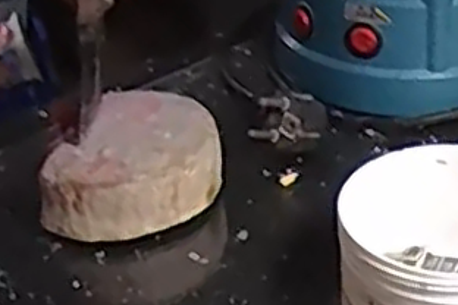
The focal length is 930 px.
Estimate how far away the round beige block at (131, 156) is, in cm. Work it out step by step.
Opposite edges: (39, 170), (222, 170)
Physical span ≈ 9.6 cm
Apparent span = 222 - 39 = 183 px
Distance from the camera = focal length * physical span / apparent span = 930 * 9.6 / 183 = 48.8 cm
